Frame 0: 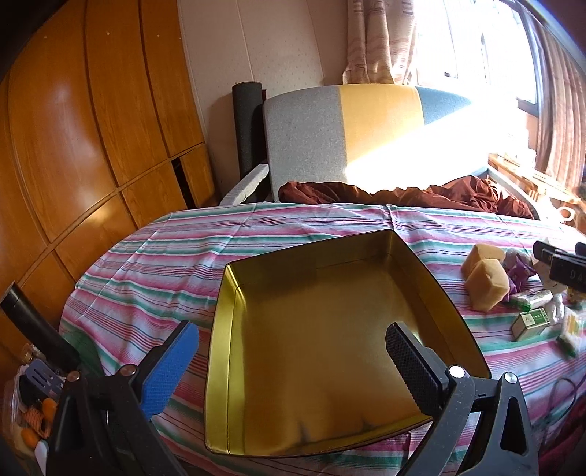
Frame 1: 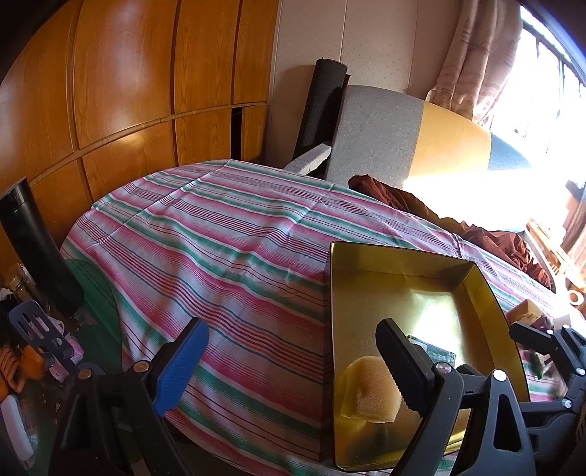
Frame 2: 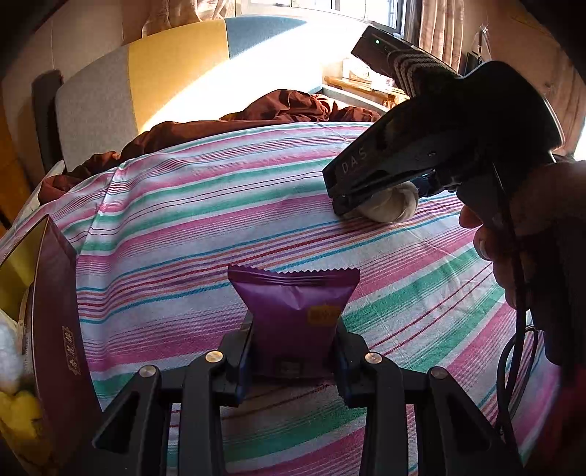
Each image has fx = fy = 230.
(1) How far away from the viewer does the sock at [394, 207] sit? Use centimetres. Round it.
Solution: around 17 centimeters
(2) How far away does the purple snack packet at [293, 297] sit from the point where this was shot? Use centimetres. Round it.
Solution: around 8 centimeters
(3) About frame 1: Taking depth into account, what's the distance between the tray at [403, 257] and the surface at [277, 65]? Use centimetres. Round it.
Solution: around 139 centimeters
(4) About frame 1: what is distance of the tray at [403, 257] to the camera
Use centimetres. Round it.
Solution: around 32 centimeters
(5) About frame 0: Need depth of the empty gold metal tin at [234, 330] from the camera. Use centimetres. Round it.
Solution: around 31 centimeters
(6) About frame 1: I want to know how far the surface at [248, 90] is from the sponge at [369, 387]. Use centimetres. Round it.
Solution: around 132 centimeters
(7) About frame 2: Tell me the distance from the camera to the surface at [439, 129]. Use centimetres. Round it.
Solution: around 6 centimeters
